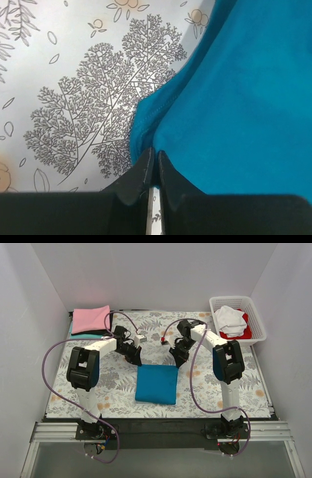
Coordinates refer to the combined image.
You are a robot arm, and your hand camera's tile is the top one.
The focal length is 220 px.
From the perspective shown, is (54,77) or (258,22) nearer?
(54,77)

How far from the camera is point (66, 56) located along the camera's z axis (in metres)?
0.14

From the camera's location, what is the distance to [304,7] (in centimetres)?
19.9

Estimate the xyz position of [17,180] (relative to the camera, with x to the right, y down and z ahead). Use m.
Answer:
(-0.086, 0.039, 0.137)

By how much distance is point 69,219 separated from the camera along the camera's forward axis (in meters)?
0.03

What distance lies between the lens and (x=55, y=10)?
13.3 centimetres

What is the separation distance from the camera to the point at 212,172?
7.42 inches

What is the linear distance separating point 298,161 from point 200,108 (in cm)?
13.2

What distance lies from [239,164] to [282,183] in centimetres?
6.2

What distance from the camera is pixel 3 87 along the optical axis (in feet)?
0.42

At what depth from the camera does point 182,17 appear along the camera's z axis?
17.0cm

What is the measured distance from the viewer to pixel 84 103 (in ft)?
0.49

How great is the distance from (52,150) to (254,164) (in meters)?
0.17

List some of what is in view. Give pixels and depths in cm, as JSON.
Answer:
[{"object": "shirt", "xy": [253, 91], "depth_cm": 19.2}]

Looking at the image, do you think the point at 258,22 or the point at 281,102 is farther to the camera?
the point at 281,102

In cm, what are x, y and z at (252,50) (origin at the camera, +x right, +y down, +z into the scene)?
(7.9, -5.5, 18.6)

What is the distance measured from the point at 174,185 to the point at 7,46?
0.388 feet

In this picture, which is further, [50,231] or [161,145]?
[161,145]
